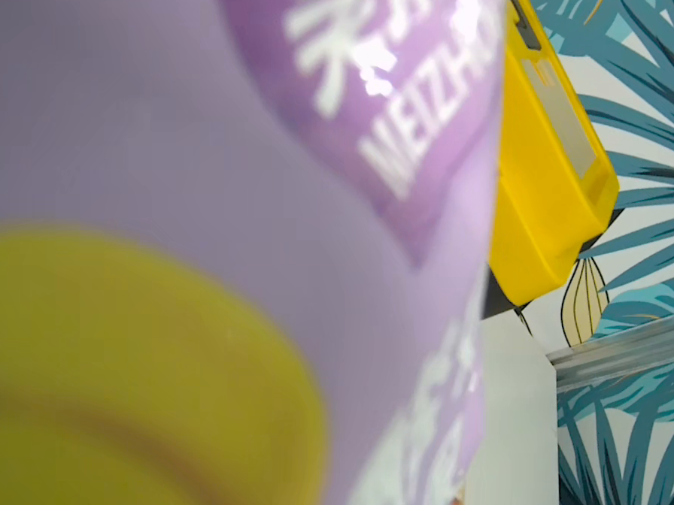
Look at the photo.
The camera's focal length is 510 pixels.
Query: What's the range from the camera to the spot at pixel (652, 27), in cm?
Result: ~48.9 cm.
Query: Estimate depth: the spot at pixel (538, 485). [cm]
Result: ~51.8 cm.
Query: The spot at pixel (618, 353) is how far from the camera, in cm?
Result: ~65.9 cm.
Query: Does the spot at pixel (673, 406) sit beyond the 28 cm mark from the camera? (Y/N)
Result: Y.
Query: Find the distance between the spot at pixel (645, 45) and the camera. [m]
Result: ~0.498 m.
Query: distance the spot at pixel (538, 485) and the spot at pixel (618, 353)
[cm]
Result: ~23.0 cm.
